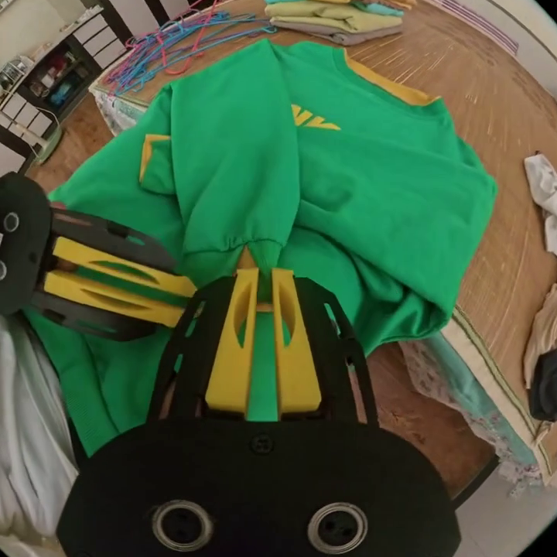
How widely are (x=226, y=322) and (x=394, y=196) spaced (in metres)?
0.208

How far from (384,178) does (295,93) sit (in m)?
0.185

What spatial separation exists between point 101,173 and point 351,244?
0.307m

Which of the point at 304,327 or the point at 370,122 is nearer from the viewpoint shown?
the point at 304,327

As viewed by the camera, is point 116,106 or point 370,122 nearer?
point 370,122

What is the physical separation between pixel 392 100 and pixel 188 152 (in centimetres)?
31.2

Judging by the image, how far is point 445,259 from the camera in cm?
18.4

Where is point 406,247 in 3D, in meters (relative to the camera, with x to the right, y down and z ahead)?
(0.120, -0.028, 0.184)

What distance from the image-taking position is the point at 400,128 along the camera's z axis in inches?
9.17

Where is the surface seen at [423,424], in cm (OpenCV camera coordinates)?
(57.4, 56.1, 62.9)

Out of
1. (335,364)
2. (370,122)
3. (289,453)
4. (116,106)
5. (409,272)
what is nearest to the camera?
(289,453)

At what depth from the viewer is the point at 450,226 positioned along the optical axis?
0.628ft

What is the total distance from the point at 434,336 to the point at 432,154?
22.6 centimetres

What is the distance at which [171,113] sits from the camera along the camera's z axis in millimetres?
233

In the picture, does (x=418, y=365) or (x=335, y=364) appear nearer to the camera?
(x=335, y=364)

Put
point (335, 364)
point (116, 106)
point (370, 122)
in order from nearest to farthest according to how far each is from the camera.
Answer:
1. point (335, 364)
2. point (370, 122)
3. point (116, 106)

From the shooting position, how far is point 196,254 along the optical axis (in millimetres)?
184

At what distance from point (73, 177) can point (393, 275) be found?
40.5cm

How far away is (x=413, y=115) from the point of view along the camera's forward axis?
0.234 meters

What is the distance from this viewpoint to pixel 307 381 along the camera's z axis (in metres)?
0.066

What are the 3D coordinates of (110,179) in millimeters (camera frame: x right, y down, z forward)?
(-207, -124, 202)

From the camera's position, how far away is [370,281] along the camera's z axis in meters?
0.197

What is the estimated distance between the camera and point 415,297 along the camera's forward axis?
191 mm
